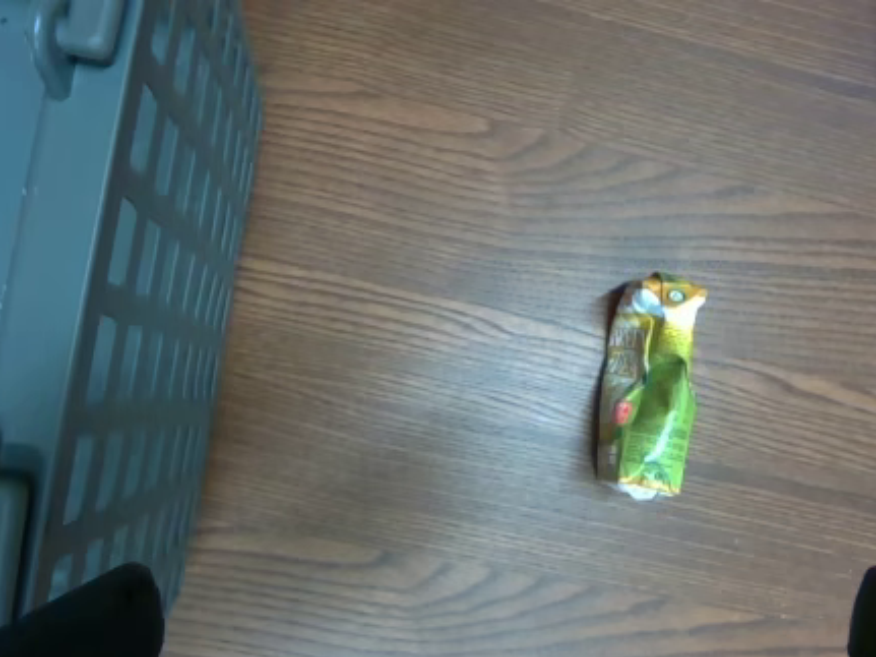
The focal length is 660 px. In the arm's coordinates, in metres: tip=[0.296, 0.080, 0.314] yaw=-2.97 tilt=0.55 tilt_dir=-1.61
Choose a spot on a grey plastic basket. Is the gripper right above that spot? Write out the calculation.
Grey plastic basket: pixel (49, 143)
Spot straight below the gripper: (429, 462)
Offset right in the image ≈ -0.107 m
Offset up in the image ≈ 0.097 m
Image right, in the arm's axes = (cos(yaw), sin(yaw)) = (cos(-2.97), sin(-2.97)) = (-0.985, -0.171)
Image up, in the arm's axes = (-sin(yaw), cos(yaw)) = (0.171, -0.985)
Move = offset right × image right + offset up × image up = -0.107 × (-0.985, -0.171) + 0.097 × (0.171, -0.985) = (0.122, -0.077) m
New position = tip + move = (0.296, 0.080) + (0.122, -0.077) = (0.418, 0.003) m
Distance to move = √(0.122² + (-0.077)²) = 0.144 m
Lined up (within 0.02 m)? 0.144 ≥ 0.02, so no
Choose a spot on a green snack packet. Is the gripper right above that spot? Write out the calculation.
Green snack packet: pixel (645, 405)
Spot straight below the gripper: (429, 462)
Offset right in the image ≈ 0.124 m
Offset up in the image ≈ 0.036 m
Image right, in the arm's axes = (cos(yaw), sin(yaw)) = (cos(-2.97), sin(-2.97)) = (-0.985, -0.171)
Image up, in the arm's axes = (-sin(yaw), cos(yaw)) = (0.171, -0.985)
Move = offset right × image right + offset up × image up = 0.124 × (-0.985, -0.171) + 0.036 × (0.171, -0.985) = (-0.116, -0.057) m
New position = tip + move = (0.296, 0.080) + (-0.116, -0.057) = (0.180, 0.023) m
Distance to move = √((-0.116)² + (-0.057)²) = 0.129 m
Lined up (within 0.02 m)? 0.129 ≥ 0.02, so no
